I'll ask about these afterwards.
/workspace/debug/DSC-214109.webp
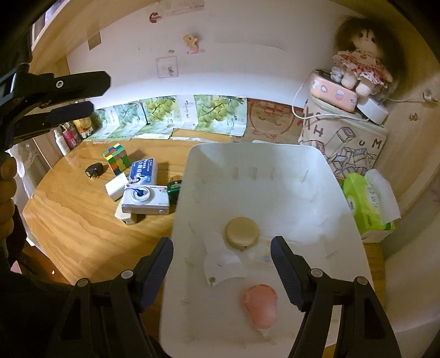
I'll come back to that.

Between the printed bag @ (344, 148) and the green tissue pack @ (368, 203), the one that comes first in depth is the green tissue pack.
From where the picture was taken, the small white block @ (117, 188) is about 316 millimeters away.
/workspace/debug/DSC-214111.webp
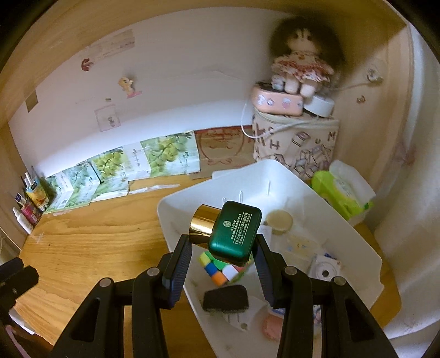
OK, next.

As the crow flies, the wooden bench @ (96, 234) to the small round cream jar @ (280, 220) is 426 millimeters.
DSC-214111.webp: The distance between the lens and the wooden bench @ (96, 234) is 327 millimeters.
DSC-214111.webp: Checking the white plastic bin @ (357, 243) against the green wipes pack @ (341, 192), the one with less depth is the white plastic bin.
